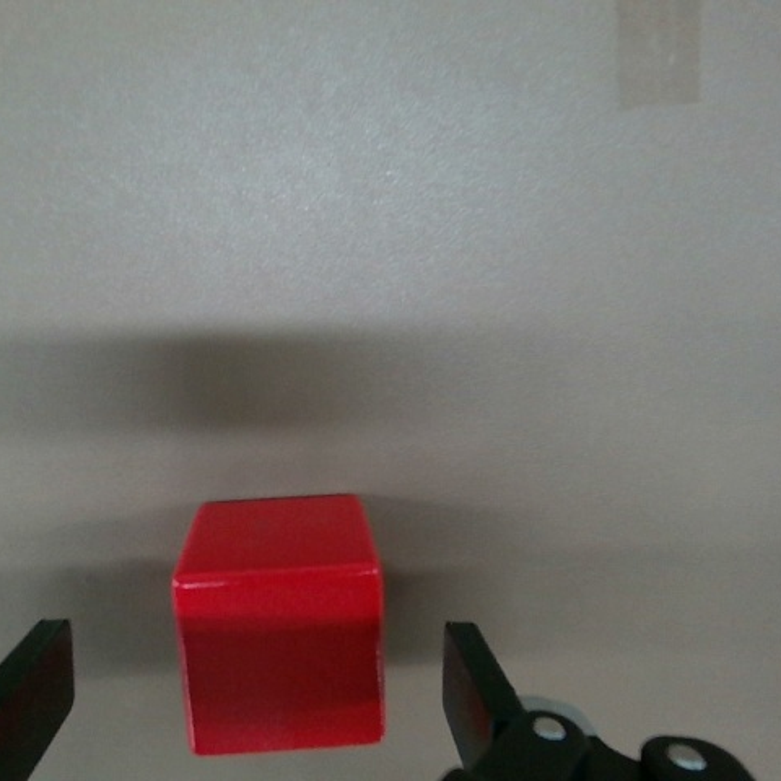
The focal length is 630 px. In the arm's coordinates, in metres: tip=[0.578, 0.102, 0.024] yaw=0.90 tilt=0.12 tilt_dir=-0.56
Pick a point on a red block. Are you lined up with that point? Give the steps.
Red block: pixel (279, 576)
Spot straight below the gripper: (260, 635)
Error right in the picture: about 0.006 m
Error up in the picture: about 0.024 m
Picture right, in the arm's axes = (cos(yaw), sin(yaw)) = (cos(0.90), sin(0.90)) = (0.622, 0.783)
Picture up, in the arm's axes = (-sin(yaw), cos(yaw)) = (-0.783, 0.622)
Move = error right * picture right + error up * picture up = 0.006 * (0.622, 0.783) + 0.024 * (-0.783, 0.622) = (-0.015, 0.020) m
Goal = tip + move = (0.578, 0.102) + (-0.015, 0.020) = (0.563, 0.122) m
Distance to move = sqrt((-0.015)^2 + 0.020^2) = 0.025 m
Lined up (within 0.02 m)? 0.025 >= 0.02, so no
